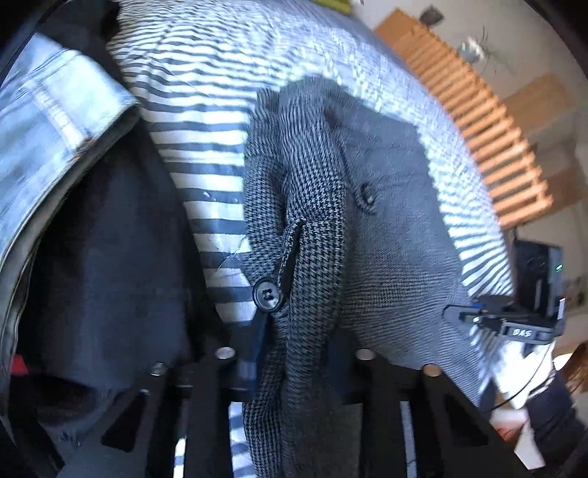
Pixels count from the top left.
the point at <311, 263> camera distance (centimetres): 9
the grey houndstooth woven pants seen at <305, 257> camera range (centimetres): 10
the point at <213, 364> depth (from camera) (centimetres): 7
the point at <285, 271> depth value (centimetres): 10
the point at <382, 427> z distance from camera (centimetres): 4
distance from camera to the point at <370, 254> (centimetres): 15
